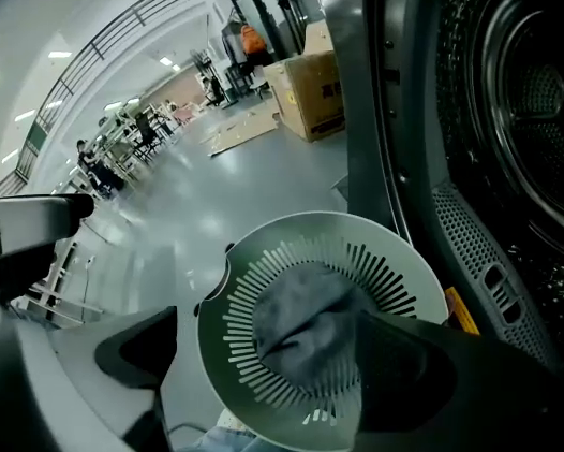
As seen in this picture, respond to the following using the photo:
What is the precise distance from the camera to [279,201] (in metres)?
0.728

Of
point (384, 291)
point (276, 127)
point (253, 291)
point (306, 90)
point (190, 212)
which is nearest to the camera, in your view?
point (384, 291)

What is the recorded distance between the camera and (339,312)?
1.000 ft

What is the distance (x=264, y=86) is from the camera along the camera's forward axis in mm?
2220

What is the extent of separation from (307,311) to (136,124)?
4823mm

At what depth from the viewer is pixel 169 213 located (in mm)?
1007

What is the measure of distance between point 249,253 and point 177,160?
2072 millimetres

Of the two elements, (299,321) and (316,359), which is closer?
(316,359)

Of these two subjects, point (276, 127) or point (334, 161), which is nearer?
point (334, 161)

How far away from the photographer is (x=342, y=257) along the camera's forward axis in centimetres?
34.6

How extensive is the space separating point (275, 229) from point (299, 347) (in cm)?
22.7

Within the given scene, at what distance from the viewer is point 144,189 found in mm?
1631

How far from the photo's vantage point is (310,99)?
29.95 inches

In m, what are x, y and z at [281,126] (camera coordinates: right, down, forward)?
(0.010, -0.818, 1.227)

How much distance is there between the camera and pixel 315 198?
0.678m

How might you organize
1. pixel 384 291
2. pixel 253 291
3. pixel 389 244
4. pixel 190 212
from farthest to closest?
pixel 190 212, pixel 253 291, pixel 384 291, pixel 389 244

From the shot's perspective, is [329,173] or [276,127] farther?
[276,127]

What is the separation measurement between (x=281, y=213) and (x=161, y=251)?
0.735 meters

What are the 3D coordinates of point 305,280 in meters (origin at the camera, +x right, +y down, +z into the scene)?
(0.054, 0.124, 0.359)

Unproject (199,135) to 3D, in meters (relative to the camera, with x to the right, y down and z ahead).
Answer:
(-1.164, -1.339, 2.031)

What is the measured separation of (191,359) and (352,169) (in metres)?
0.731

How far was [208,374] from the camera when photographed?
0.162 meters

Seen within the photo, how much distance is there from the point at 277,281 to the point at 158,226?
1.067 meters
